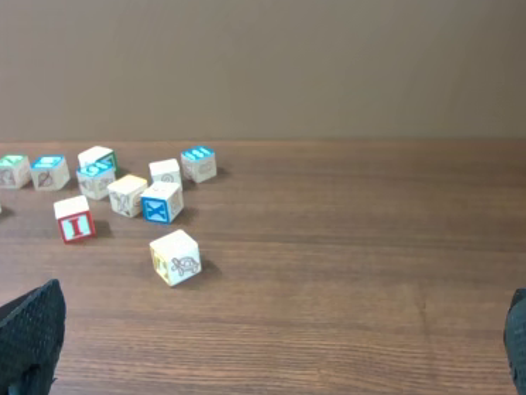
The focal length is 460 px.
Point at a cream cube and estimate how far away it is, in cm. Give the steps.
Position in the image: (127, 187)
Edges: (120, 213), (130, 174)
Span in pixels = sqrt((130 - 120)**2 + (213 - 174)**2) = 40 px
Physical span ~ 4.1 cm
Depth = focal length * physical span / span in pixels = 460 * 4.1 / 40 = 47.1 cm
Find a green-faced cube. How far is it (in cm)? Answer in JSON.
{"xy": [12, 176], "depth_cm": 53.3}
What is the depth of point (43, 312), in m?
0.087
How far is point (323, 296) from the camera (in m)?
0.359
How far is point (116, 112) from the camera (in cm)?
64.7
